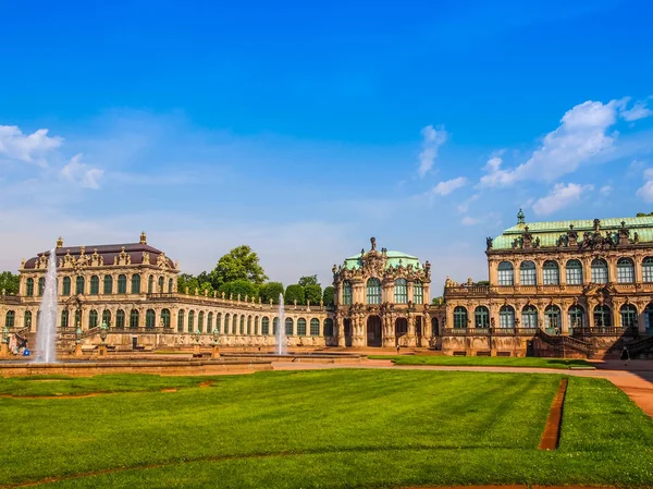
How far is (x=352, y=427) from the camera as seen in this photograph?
17.7 meters

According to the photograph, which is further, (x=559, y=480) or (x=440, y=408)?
(x=440, y=408)

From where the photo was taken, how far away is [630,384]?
3359cm

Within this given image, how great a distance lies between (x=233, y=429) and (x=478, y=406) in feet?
30.7

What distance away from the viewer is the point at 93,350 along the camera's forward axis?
6594 centimetres

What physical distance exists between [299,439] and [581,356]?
59.1m

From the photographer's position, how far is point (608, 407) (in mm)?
22688

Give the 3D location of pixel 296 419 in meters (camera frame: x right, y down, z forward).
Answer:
(-0.88, 5.14, 18.86)

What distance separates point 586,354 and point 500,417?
2057 inches

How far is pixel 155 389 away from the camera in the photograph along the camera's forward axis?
2748 cm

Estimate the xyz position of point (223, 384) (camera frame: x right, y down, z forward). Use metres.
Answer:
(-4.83, 6.60, 30.22)

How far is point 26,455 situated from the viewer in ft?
45.1

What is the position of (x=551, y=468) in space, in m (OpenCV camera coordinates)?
(4.71, 4.70, 13.48)

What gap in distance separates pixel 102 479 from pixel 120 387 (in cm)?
1562

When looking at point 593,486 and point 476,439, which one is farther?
point 476,439

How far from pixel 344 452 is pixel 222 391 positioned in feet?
42.1

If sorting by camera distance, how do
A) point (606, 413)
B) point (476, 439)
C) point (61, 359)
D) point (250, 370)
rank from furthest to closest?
point (61, 359) > point (250, 370) > point (606, 413) > point (476, 439)

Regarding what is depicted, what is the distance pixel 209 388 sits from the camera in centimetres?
2847

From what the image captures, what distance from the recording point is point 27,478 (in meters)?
12.3

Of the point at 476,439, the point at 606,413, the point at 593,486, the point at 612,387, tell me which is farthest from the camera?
the point at 612,387

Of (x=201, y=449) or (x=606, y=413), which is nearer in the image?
(x=201, y=449)

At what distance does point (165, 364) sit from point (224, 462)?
81.3ft

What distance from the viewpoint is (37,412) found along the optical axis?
64.7 feet
